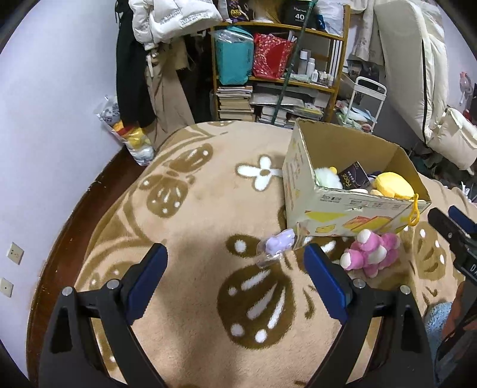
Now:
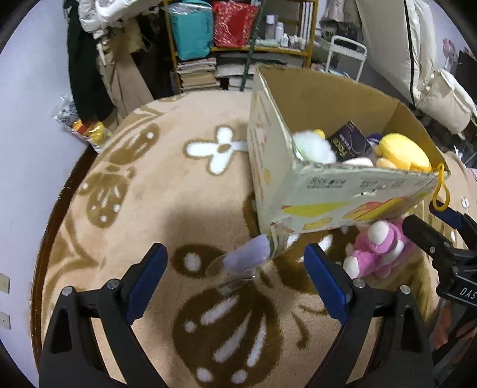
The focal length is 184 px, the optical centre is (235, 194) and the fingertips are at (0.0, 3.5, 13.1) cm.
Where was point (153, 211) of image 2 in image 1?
[210, 210]
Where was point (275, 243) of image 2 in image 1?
[298, 236]
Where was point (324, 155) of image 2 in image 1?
[334, 184]
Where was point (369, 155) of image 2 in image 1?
[367, 187]
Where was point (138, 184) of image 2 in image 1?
[198, 189]
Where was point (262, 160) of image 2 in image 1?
[295, 183]
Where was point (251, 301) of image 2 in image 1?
[277, 276]
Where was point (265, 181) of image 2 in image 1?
[296, 196]
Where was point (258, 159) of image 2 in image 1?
[292, 183]
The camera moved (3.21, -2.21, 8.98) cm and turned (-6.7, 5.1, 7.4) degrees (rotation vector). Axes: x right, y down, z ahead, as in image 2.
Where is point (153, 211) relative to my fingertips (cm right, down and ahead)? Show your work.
In image 1: (210, 210)
Lens distortion: too large to triangulate
Depth by eye ≈ 19.6 cm
Right of the camera ≈ -9.5 cm
Down from the camera ≈ 1.9 cm
From the fingertips = (right, down, depth) − fingertips = (-9.5, 1.9, 19.6) − (0.0, 3.5, 13.1) = (-9.5, -1.6, 6.5) cm
Between the fingers? no
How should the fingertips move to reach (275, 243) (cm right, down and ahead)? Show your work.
In image 1: (298, 236)
Lens distortion: small
Corrected for the turn = (298, 236) rotated by (6.7, -5.1, -7.4) degrees = (283, 206)
Disparity in y = 206 − 243 = -37 px
Pixels from centre = 206 − 194 = 12 px
Depth = (focal length × move down − pixels from centre × move ahead) / disparity = (184 × (-2.21) − 12 × 8.98) / (-37) = (-406.64 − 107.76) / (-37) = -514.4 / (-37) = 13.9 cm
Right of the camera ≈ 3.2 cm
Down from the camera ≈ 3.8 cm
From the fingertips = (right, down, depth) − fingertips = (3.2, 3.8, 13.9) − (0.0, 3.5, 13.1) = (3.2, 0.3, 0.8) cm
Between the fingers? maybe
